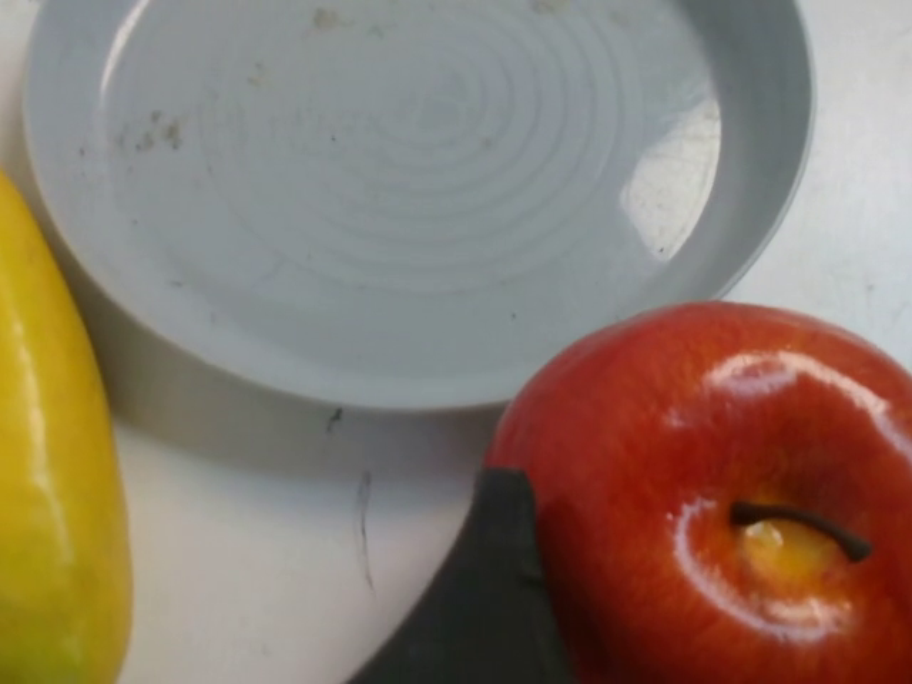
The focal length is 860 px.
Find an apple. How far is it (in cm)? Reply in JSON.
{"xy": [714, 449], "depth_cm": 10.6}
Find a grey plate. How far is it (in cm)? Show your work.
Location: (381, 203)
Edge pixels: (47, 204), (787, 204)
Size in pixels = 787 - 47 = 740 px
Physical size: about 17.4 cm
Depth = focal length * physical size / size in pixels = 860 * 17.4 / 740 = 20.2 cm
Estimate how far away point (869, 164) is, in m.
0.219
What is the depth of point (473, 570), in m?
0.083
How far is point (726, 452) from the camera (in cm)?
10.6
